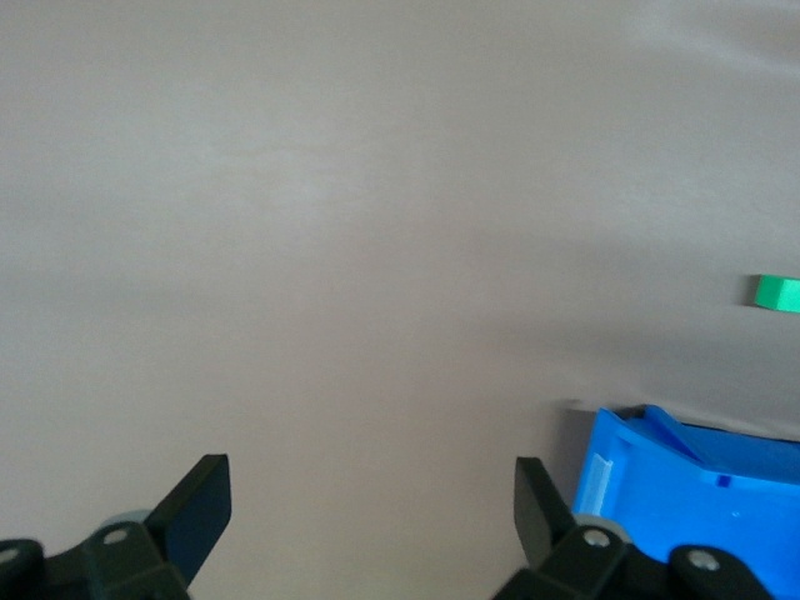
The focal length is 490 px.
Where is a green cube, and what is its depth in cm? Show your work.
Pixel: (779, 293)
Endpoints: (776, 310), (781, 278)
Size in the image = sqrt((781 - 776)^2 + (310 - 278)^2) = 32 px
Physical size ≈ 3.4 cm
Distance = focal length * physical size / size in the image = 490 * 3.4 / 32 = 52.1 cm
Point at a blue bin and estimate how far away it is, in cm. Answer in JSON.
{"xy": [679, 484], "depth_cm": 58.5}
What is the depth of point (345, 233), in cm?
55.7
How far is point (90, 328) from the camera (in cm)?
60.5
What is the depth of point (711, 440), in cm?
51.1
